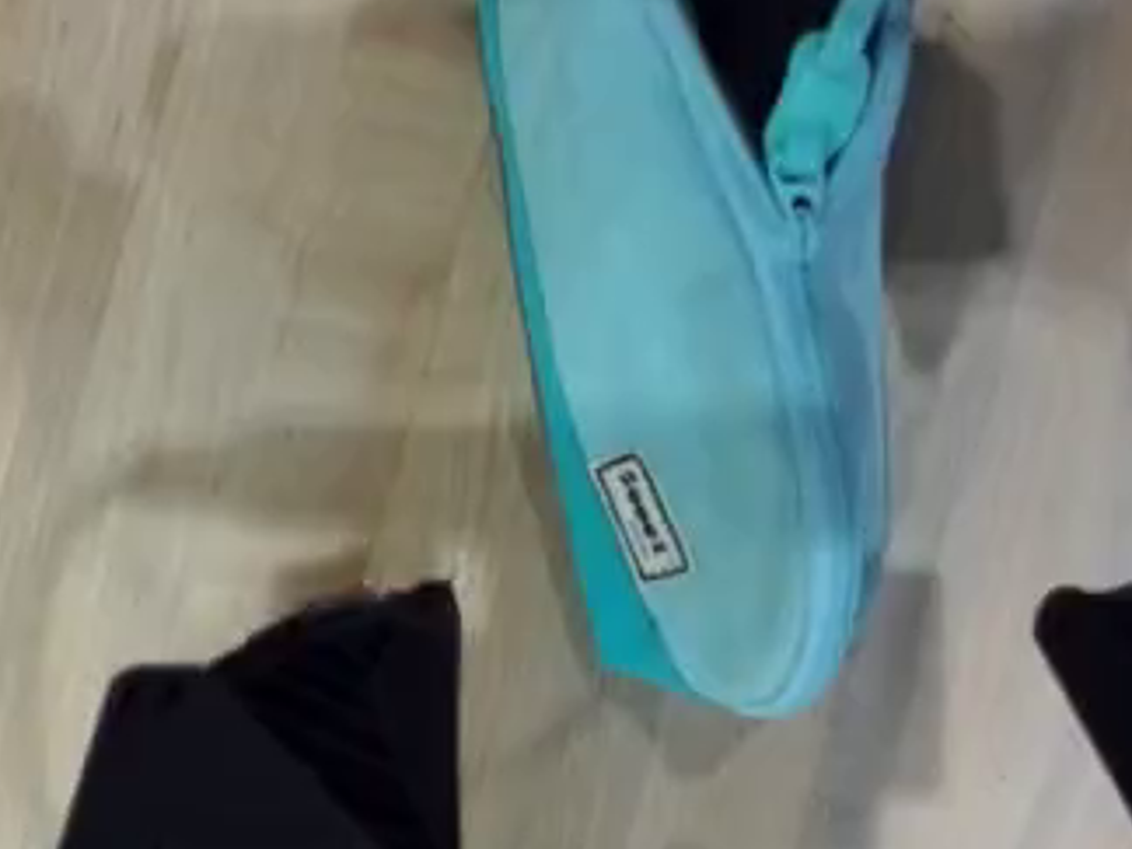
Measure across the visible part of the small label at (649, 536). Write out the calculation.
Actual size ≈ 3.3 cm
Edge pixels: (615, 458), (669, 579)
Size in the image = √((669 - 615)² + (579 - 458)²) = 133 px
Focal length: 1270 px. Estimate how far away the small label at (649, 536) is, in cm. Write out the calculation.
Depth = focal length · actual size / size in the image = 1270 · 3.3 / 133 = 31.5 cm
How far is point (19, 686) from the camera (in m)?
0.359
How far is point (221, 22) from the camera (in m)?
0.365
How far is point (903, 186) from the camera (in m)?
0.365
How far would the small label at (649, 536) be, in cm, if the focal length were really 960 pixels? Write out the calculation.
Depth = focal length · actual size / size in the image = 960 · 3.3 / 133 = 23.8 cm
